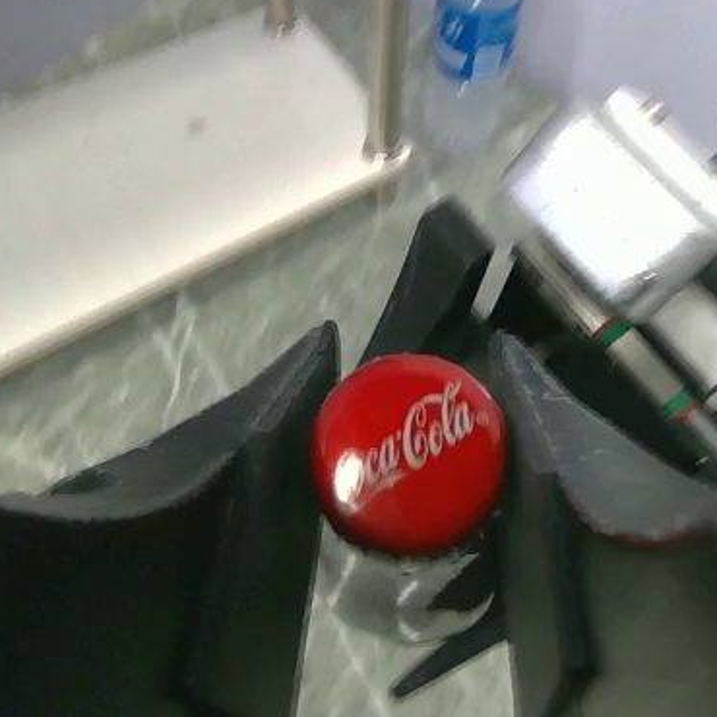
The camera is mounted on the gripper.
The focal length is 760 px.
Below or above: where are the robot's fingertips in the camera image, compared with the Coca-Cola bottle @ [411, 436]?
Above
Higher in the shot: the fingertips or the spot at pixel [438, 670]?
The fingertips
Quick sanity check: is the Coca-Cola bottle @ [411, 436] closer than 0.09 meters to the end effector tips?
Yes
